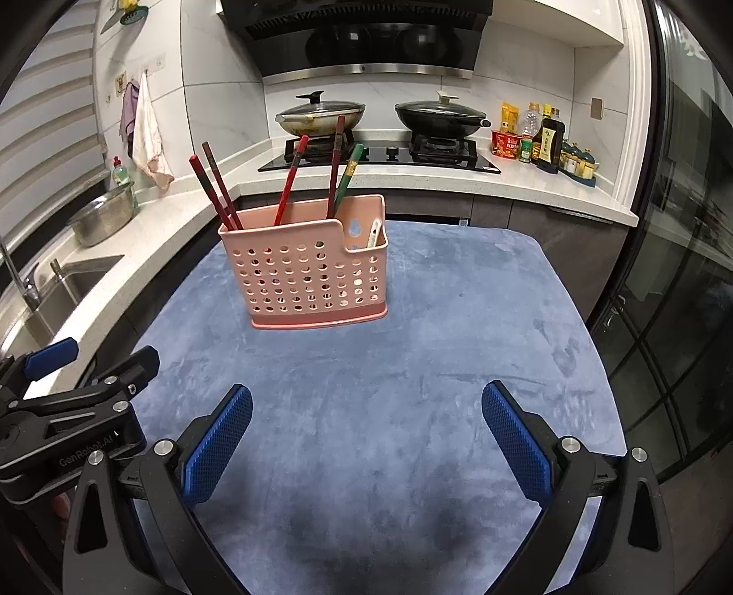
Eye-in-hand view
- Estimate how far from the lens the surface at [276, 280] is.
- About 32.0 cm
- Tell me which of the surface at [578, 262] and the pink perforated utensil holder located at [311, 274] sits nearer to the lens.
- The pink perforated utensil holder located at [311, 274]
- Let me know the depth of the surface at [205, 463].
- About 6.4 cm
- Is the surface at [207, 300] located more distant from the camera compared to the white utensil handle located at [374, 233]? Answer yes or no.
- Yes
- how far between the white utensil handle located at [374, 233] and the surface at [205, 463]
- About 31.8 cm
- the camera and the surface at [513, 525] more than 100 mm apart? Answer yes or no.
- Yes
